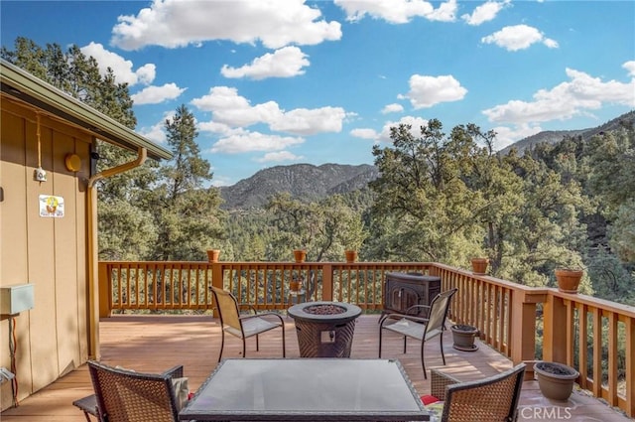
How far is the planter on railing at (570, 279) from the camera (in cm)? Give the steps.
Opposite edges: (554, 273), (583, 273)
Real size ≈ 23.7 cm
Apparent size = 583 - 554 = 29 px
Focal length ≈ 350 px
Depth = focal length · real size / apparent size = 350 · 23.7 / 29 = 286.0 cm
